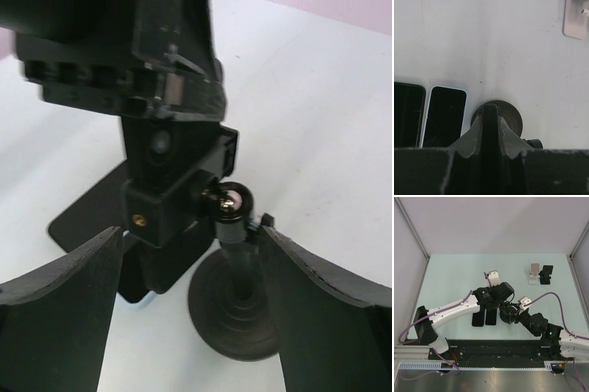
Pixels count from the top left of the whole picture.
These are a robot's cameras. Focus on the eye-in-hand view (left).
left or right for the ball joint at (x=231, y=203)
right
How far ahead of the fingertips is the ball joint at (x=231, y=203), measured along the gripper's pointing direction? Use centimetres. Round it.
about 2 centimetres
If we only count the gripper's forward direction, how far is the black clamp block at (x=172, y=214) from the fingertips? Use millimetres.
about 15 millimetres
